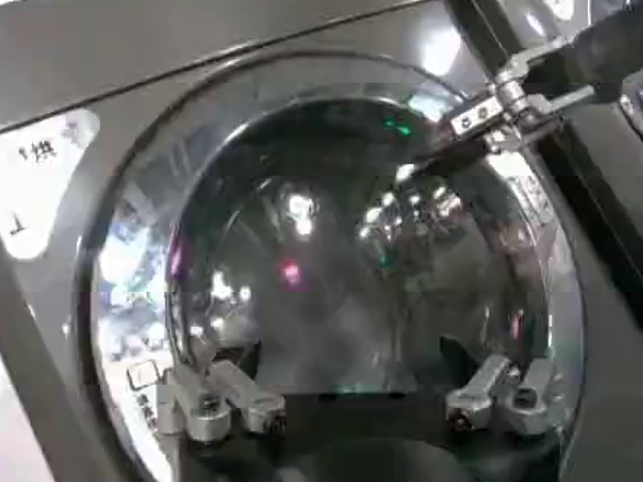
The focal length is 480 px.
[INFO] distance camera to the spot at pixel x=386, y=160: 533 millimeters.
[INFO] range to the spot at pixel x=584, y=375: 521 millimeters.
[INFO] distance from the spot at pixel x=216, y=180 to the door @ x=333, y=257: 144 millimeters.
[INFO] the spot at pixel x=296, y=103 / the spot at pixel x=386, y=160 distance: 118 millimeters.
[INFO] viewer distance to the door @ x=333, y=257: 511 millimeters.
